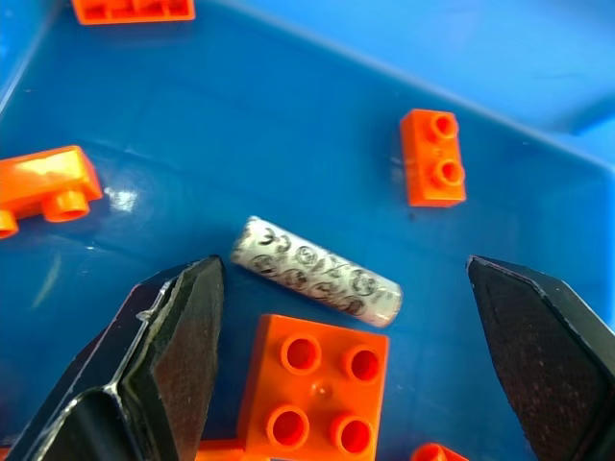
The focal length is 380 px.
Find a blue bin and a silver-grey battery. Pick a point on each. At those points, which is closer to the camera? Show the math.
Blue bin: pixel (261, 108), depth ≈ 12.4 cm
Silver-grey battery: pixel (267, 250), depth ≈ 10.1 cm
Compare the depths: 10.1 < 12.4
Closer to the camera: silver-grey battery
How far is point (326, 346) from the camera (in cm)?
9.3
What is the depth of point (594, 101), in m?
0.130
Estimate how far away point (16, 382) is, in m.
0.087
